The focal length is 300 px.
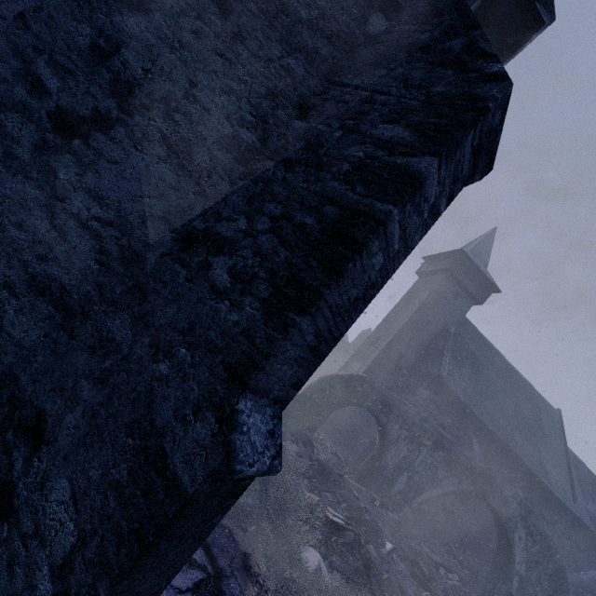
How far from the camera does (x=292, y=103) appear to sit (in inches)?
104

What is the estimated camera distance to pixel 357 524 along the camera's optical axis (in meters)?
7.04

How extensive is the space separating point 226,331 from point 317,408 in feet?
38.7

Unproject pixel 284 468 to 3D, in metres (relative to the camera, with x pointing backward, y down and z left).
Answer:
(-7.64, 4.38, 0.35)

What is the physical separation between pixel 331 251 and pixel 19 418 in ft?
7.90

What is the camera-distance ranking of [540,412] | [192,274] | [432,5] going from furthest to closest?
[540,412] → [432,5] → [192,274]

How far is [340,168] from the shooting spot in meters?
2.16

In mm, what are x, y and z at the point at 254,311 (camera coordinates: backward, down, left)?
(-1855, 84, 270)

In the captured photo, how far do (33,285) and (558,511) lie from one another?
28.5 metres

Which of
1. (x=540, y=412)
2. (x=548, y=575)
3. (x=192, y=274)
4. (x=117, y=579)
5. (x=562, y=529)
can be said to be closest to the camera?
(x=117, y=579)

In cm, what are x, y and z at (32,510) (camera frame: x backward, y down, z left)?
(-170, 121, 152)

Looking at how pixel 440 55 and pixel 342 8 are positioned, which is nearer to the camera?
pixel 440 55

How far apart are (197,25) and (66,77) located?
1146mm

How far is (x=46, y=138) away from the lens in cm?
232

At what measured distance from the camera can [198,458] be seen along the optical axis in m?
1.54

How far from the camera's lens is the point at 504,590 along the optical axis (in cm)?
1309

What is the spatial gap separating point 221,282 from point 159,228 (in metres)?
0.87

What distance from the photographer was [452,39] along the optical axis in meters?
2.33

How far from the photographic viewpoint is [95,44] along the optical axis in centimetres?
239

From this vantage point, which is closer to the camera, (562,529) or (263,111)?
(263,111)

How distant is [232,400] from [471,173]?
8.00 feet

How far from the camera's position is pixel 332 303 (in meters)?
1.86

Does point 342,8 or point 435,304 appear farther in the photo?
point 435,304
